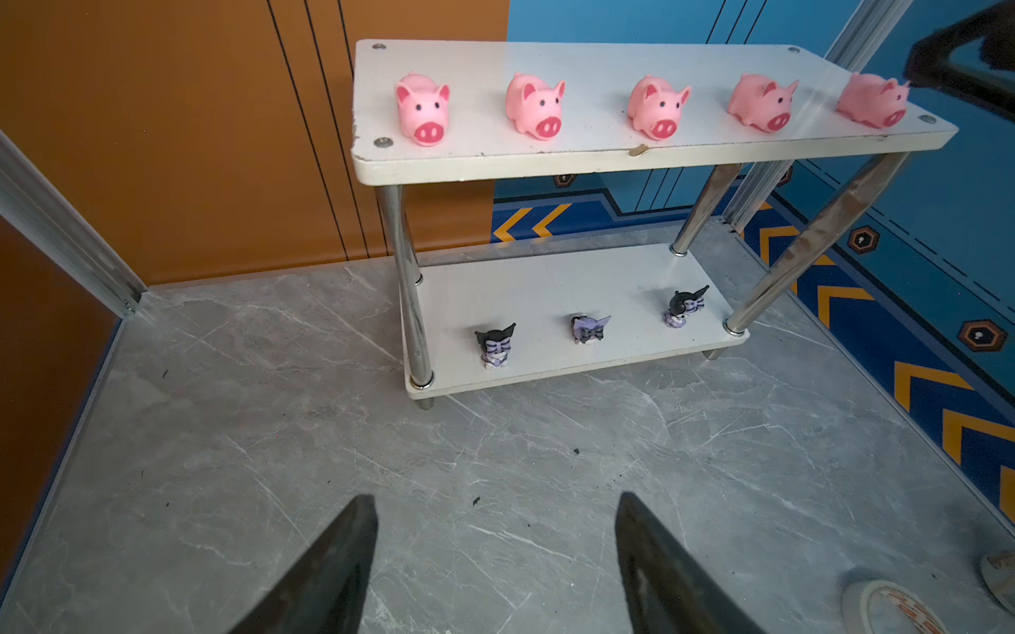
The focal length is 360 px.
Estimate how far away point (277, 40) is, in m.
0.413
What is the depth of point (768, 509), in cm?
44.6
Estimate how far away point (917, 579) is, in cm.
41.3
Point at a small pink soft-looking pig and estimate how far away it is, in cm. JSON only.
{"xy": [657, 102], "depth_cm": 24.0}
